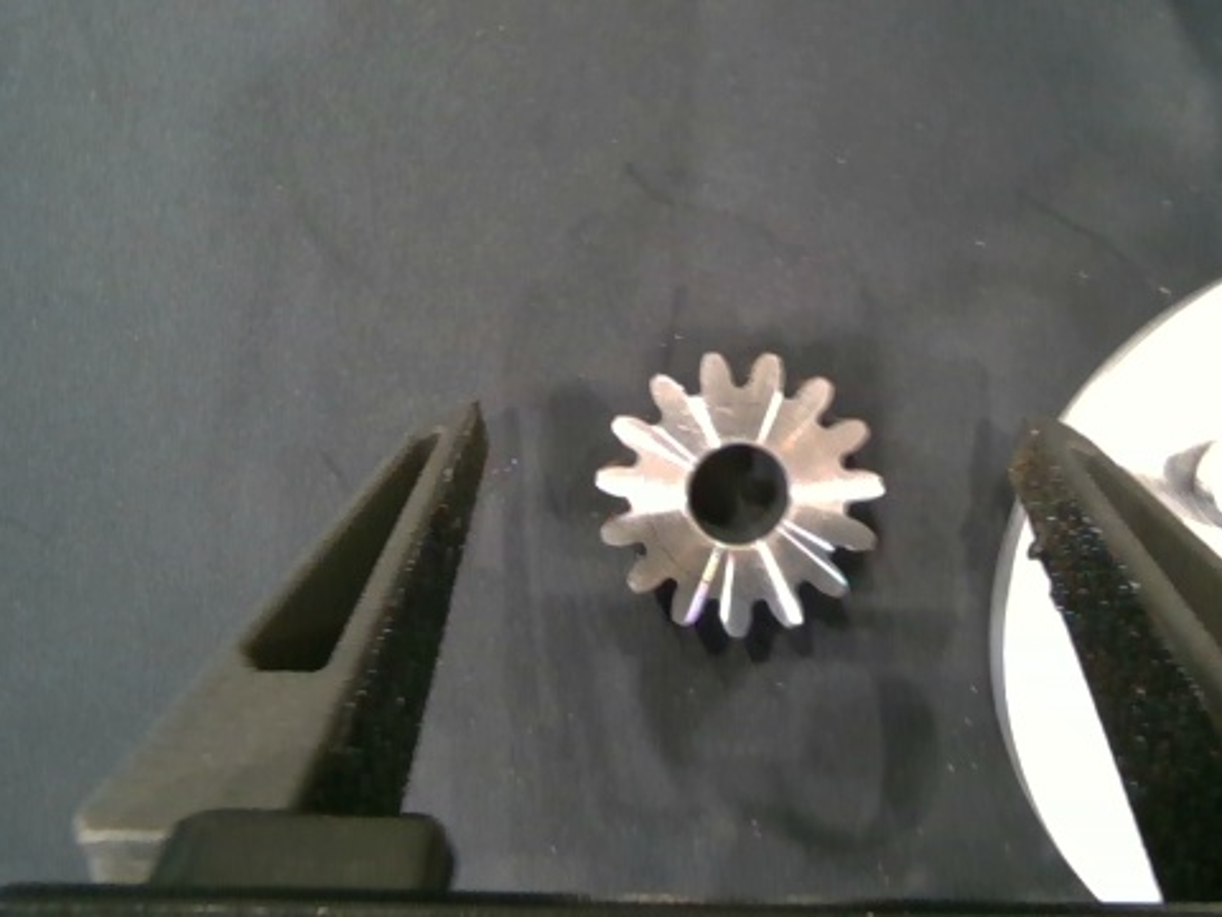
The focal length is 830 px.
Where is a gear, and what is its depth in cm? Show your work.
Location: (757, 543)
Opposite edges: (612, 495), (882, 495)
Size in pixels = 882 - 612 = 270 px
Physical size ≈ 4.0 cm
Depth = focal length × physical size / size in pixels = 830 × 4.0 / 270 = 12.3 cm
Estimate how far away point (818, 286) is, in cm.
14.4
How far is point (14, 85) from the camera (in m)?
0.14
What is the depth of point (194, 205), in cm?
14.4
